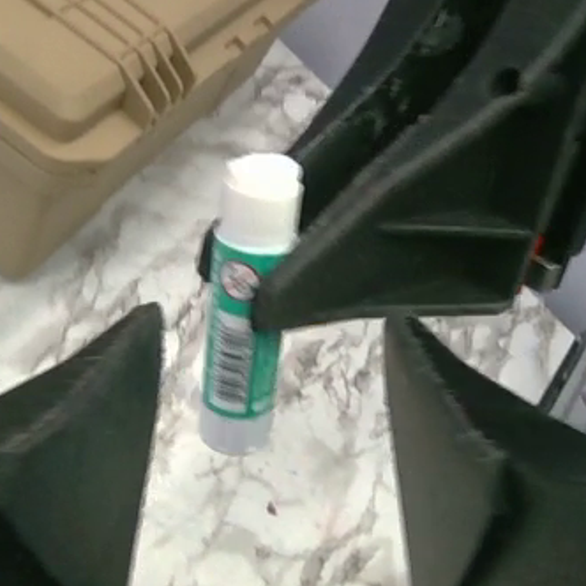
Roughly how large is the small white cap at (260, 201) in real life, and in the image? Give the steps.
Physical size ≈ 2.2 cm
Opposite edges: (255, 250), (266, 154)
Size in the image = √((266 − 255)² + (250 − 154)²) = 97 px
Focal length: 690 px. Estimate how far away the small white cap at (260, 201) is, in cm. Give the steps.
Depth = focal length × physical size / size in the image = 690 × 2.2 / 97 = 15.6 cm
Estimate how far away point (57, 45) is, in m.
0.412
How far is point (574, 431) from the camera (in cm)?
8.2
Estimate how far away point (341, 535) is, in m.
0.556
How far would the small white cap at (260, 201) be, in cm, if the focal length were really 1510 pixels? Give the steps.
Depth = focal length × physical size / size in the image = 1510 × 2.2 / 97 = 34.2 cm
